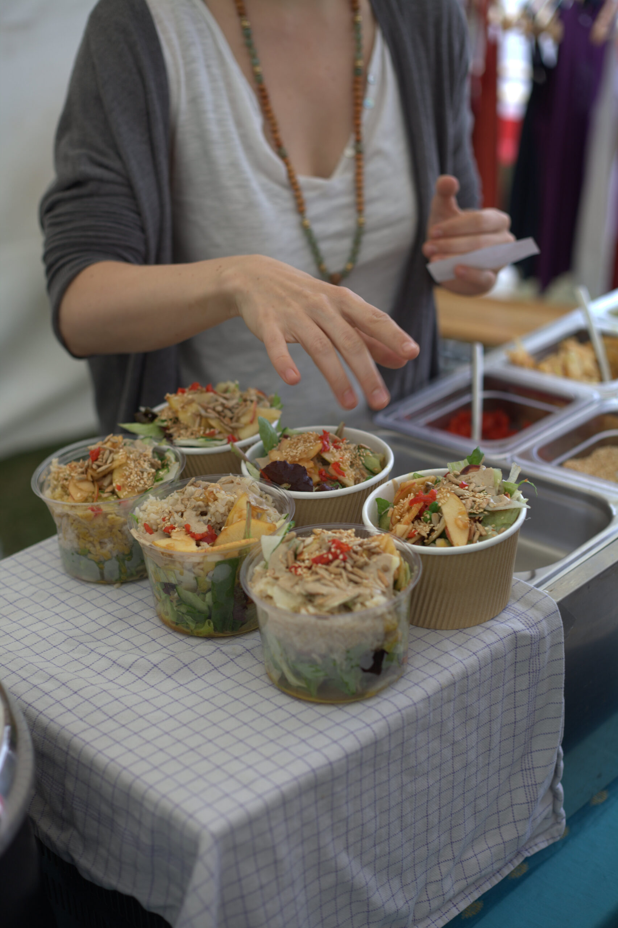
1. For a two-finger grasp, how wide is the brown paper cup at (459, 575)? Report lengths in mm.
120mm
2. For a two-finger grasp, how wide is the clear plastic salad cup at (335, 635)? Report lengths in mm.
115mm
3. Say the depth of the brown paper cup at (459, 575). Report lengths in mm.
771mm
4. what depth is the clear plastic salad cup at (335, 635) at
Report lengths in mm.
706mm
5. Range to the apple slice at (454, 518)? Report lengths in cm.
78cm
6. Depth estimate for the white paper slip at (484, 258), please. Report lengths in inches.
43in
